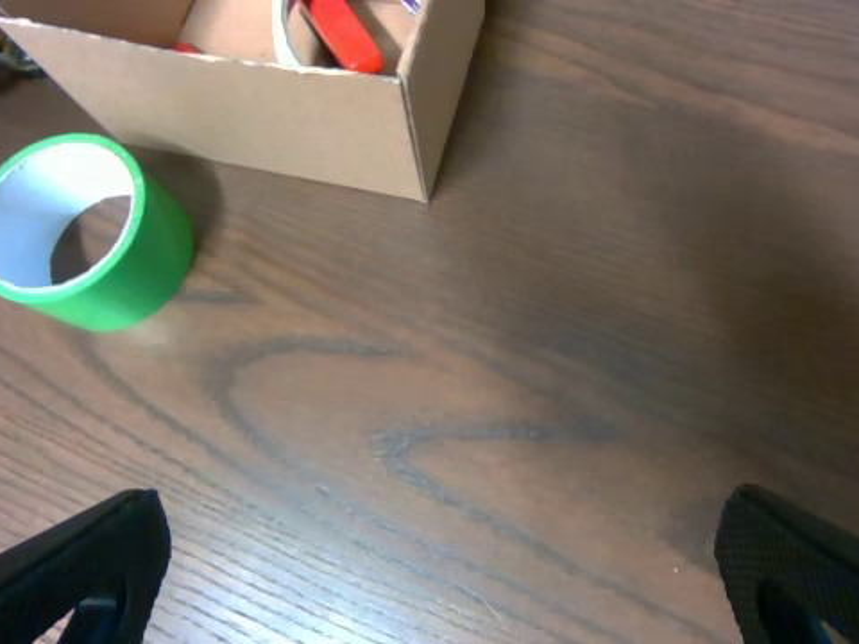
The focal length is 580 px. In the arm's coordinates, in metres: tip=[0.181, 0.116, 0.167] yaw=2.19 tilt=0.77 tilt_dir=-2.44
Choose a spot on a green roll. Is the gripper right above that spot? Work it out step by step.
Green roll: at (76, 170)
Going straight down, the gripper lands at: (469, 525)
Gap right in the picture ≈ -0.204 m
Gap up in the picture ≈ 0.174 m
Picture right, in the arm's axes = (cos(yaw), sin(yaw)) = (cos(2.19), sin(2.19)) = (-0.580, 0.814)
Picture up, in the arm's axes = (-sin(yaw), cos(yaw)) = (-0.814, -0.580)
Move = gap right * picture right + gap up * picture up = -0.204 * (-0.580, 0.814) + 0.174 * (-0.814, -0.580) = (-0.023, -0.267) m
Goal = tip + move = (0.181, 0.116) + (-0.023, -0.267) = (0.158, -0.151) m
Distance to move = sqrt((-0.023)^2 + (-0.267)^2) = 0.268 m
Lined up (within 0.02 m)? 0.268 >= 0.02, so no
